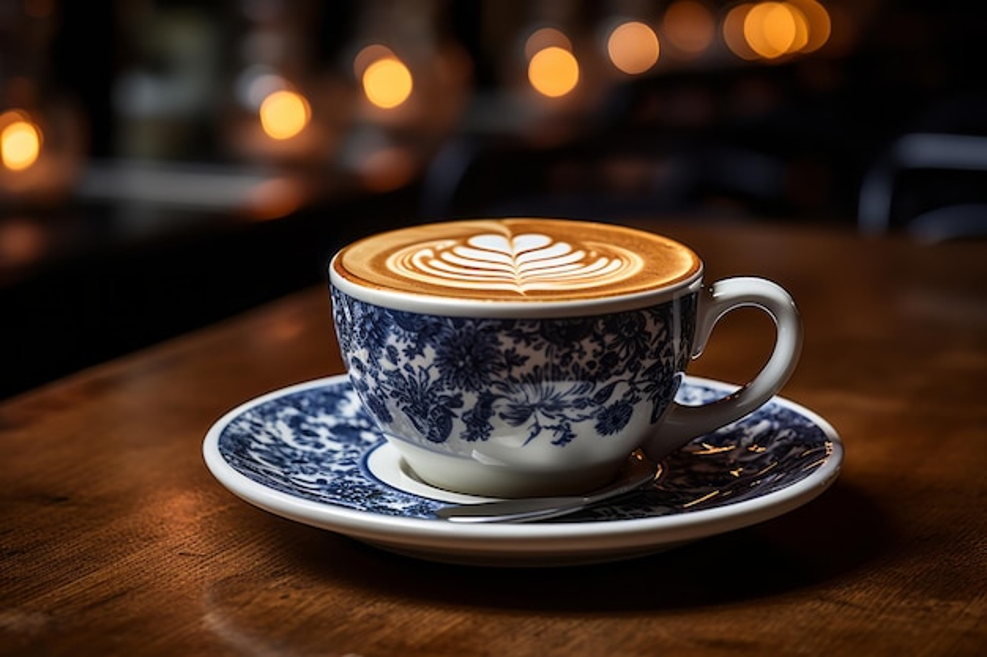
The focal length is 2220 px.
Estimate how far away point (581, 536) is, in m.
0.508
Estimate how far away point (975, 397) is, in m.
0.721
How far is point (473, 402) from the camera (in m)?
0.549
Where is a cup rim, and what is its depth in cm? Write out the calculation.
Position in the image: (517, 306)
Edge pixels: (335, 287), (700, 287)
Size in pixels = 700 - 335 = 365 px
Actual size: about 8.9 cm
Depth = focal length * actual size / size in pixels = 2220 * 8.9 / 365 = 54.1 cm
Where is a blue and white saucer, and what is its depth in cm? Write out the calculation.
Position in the image: (398, 508)
Edge pixels: (208, 465), (823, 489)
Size in pixels = sqrt((823 - 208)^2 + (489 - 465)^2) = 615 px
Actual size: about 15.8 cm
Depth = focal length * actual size / size in pixels = 2220 * 15.8 / 615 = 57.0 cm
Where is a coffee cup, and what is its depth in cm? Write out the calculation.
Position in the image: (538, 347)
Edge pixels: (339, 344), (797, 353)
Size in pixels = sqrt((797 - 339)^2 + (353 - 344)^2) = 458 px
Actual size: about 11.5 cm
Depth = focal length * actual size / size in pixels = 2220 * 11.5 / 458 = 55.7 cm
